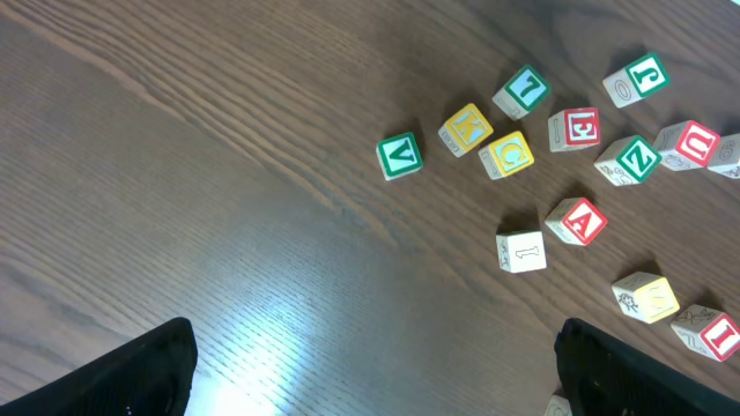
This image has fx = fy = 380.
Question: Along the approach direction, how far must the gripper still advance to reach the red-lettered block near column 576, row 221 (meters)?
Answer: roughly 0.199 m

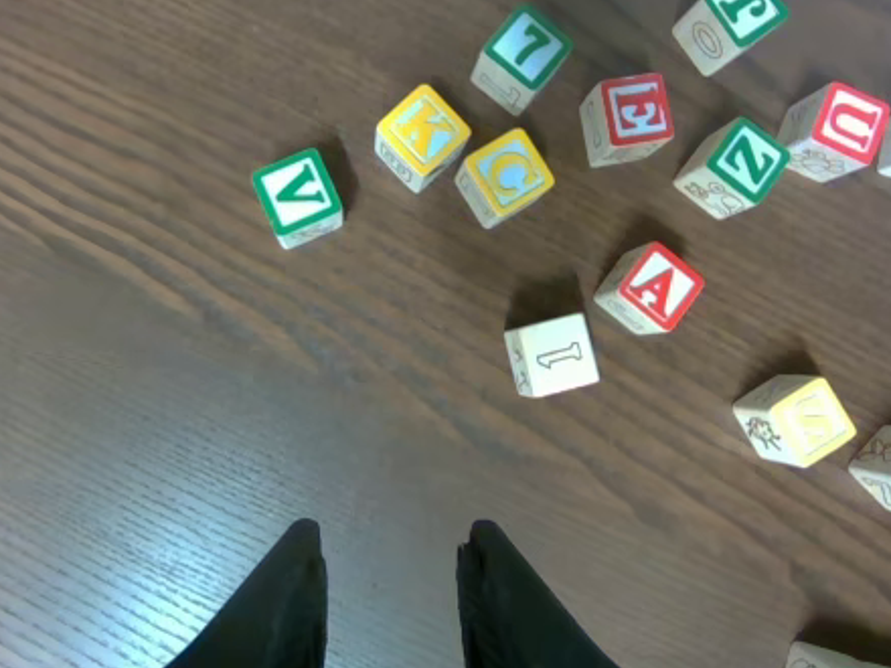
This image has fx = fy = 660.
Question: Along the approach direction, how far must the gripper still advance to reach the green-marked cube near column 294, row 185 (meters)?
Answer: roughly 0.202 m

